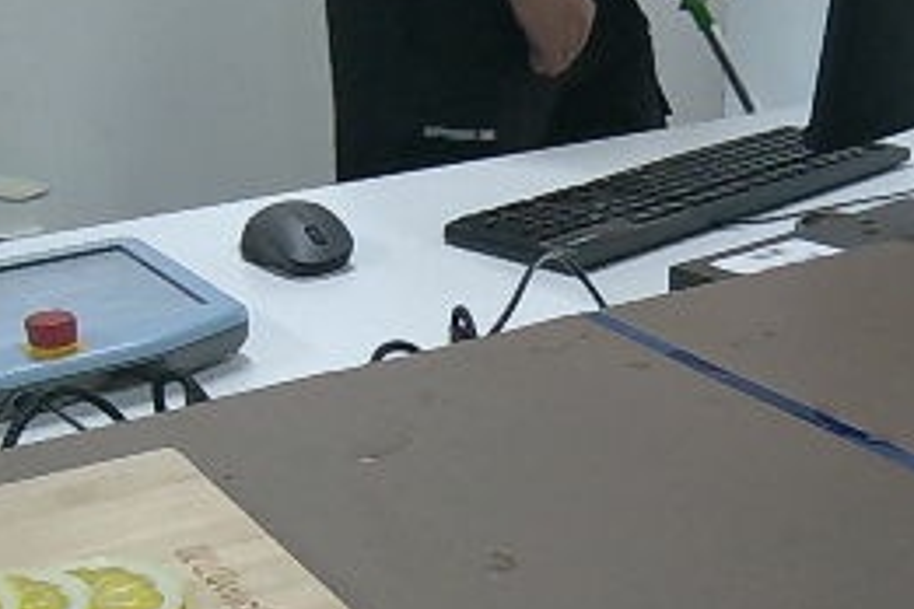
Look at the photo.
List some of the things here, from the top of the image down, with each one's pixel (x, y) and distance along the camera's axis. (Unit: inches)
1. black keyboard: [649, 204], 50.6 in
2. black computer mouse: [281, 236], 47.3 in

